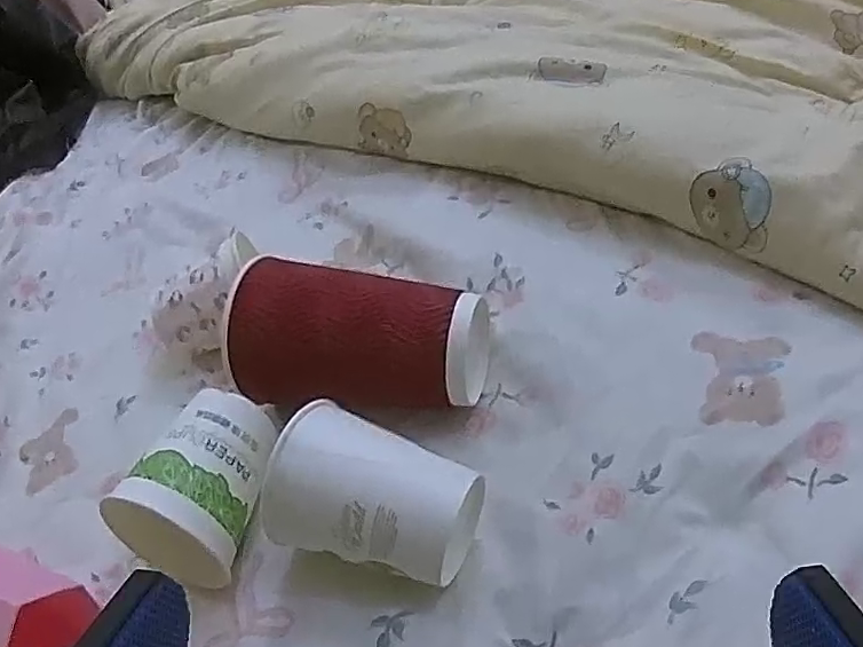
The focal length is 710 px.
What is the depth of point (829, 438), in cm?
29.4
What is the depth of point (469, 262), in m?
0.425
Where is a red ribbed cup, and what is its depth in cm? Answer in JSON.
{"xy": [309, 332], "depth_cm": 34.3}
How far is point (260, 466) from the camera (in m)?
0.327
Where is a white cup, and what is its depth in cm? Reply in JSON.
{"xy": [359, 492], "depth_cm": 27.5}
